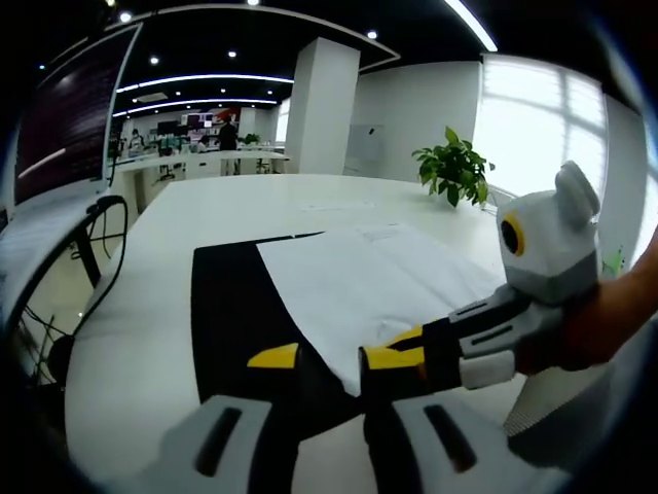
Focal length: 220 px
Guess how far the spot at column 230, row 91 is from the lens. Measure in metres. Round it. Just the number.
4.80

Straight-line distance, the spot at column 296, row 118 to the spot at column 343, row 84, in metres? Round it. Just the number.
0.86

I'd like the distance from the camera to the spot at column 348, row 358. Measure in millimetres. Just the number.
182

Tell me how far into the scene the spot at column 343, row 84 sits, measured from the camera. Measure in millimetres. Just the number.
2459

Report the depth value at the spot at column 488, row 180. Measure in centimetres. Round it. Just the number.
195

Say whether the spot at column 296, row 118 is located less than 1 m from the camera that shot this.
no

